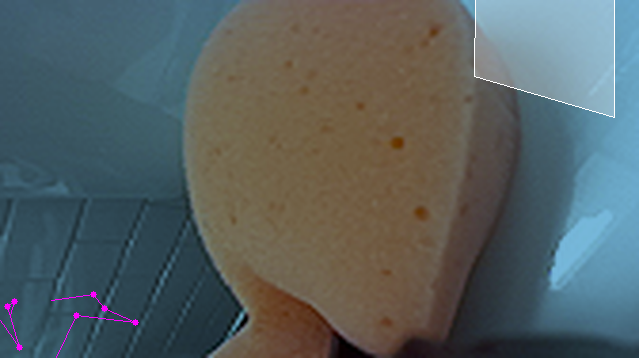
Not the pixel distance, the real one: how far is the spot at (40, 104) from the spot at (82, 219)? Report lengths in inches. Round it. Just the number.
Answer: 11
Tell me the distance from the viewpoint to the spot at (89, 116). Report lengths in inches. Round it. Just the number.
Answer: 10
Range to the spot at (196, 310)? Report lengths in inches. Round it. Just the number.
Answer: 27
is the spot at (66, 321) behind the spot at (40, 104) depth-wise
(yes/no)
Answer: yes
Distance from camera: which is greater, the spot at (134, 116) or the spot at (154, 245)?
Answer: spot at (154, 245)
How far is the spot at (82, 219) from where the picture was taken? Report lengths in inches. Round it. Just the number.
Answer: 18
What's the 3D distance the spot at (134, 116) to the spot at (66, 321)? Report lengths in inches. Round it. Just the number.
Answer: 18
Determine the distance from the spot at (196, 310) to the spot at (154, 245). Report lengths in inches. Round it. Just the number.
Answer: 8
